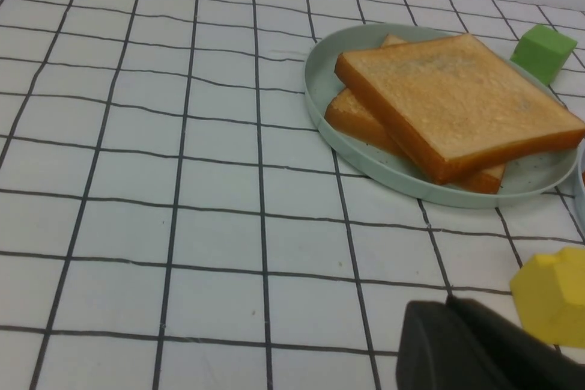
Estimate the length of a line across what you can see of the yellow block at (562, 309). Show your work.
Physical size: about 4.4 cm
Endpoints: (562, 248), (562, 345)
Size in the image = 345 - 248 = 97 px
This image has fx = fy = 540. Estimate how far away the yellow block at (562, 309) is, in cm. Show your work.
Distance from the camera = focal length * physical size / size in the image = 540 * 4.4 / 97 = 24.5 cm
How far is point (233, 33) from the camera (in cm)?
42.1
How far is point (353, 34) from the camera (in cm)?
41.2
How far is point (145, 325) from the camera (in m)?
0.23
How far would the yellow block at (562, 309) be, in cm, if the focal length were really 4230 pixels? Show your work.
Distance from the camera = focal length * physical size / size in the image = 4230 * 4.4 / 97 = 191.9 cm
